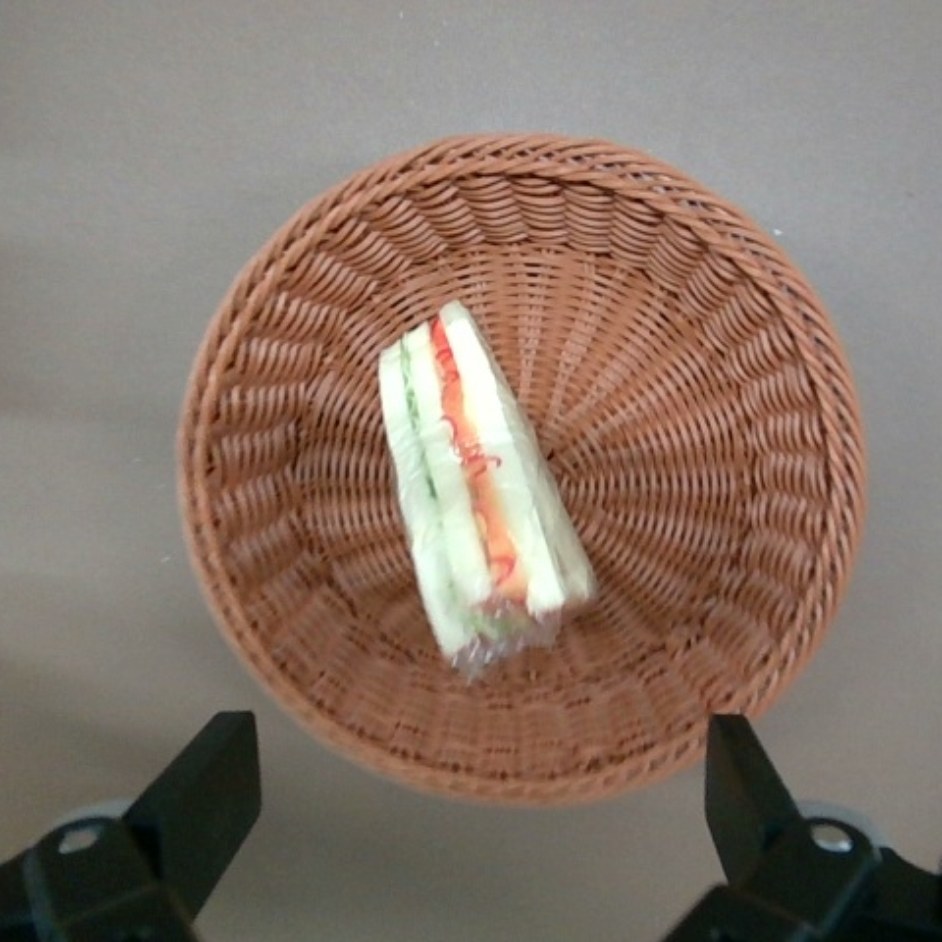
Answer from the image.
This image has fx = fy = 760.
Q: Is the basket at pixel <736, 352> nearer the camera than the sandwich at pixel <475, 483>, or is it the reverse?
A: sandwich
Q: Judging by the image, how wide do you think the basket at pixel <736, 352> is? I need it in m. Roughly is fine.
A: 0.29
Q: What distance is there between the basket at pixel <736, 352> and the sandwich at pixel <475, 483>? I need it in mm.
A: 142
